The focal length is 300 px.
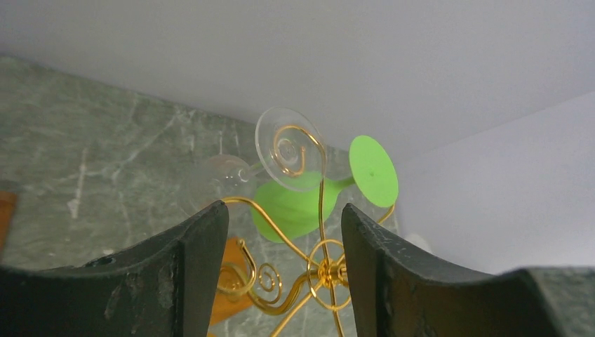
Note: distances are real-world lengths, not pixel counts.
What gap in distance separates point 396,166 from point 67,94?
909 millimetres

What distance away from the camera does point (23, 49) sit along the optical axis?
1.357 feet

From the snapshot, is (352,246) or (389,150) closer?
(352,246)

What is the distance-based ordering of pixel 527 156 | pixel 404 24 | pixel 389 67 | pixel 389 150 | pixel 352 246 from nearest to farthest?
pixel 352 246 < pixel 404 24 < pixel 389 67 < pixel 527 156 < pixel 389 150

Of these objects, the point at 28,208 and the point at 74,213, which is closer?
the point at 28,208

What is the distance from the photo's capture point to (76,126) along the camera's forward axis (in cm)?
44.2

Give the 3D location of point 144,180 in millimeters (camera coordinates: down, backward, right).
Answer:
(17, -483, -243)

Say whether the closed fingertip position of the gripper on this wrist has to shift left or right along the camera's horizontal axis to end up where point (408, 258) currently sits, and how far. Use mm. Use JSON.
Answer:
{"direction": "right", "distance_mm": 36}

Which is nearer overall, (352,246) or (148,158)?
(352,246)

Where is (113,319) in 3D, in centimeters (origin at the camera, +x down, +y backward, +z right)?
(2.9, -5.8, -3.5)

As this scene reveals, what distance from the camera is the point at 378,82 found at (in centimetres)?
58.5

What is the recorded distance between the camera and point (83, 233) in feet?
1.336

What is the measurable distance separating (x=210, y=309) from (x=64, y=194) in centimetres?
40.3

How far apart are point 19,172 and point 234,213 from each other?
313 mm

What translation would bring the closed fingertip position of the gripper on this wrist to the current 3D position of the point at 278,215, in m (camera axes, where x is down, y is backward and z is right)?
(0.034, -0.195, -0.014)

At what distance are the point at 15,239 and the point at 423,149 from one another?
93.9 centimetres

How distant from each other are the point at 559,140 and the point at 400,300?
2.935ft

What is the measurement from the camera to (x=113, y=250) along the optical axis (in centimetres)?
42.5

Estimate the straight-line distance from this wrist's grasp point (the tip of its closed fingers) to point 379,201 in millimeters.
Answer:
161

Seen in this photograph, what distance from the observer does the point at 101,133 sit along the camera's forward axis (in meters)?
0.462

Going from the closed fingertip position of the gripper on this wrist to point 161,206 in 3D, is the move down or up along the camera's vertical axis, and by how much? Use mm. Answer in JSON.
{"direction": "down", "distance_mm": 40}

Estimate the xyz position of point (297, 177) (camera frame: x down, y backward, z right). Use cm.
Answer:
(0.5, -23.2, 0.1)

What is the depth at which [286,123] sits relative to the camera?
0.239 m

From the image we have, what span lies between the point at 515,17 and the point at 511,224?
527 millimetres

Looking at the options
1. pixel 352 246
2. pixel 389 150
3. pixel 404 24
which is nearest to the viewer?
pixel 352 246

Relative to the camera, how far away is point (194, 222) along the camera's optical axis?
0.111m

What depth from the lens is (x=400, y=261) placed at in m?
0.076
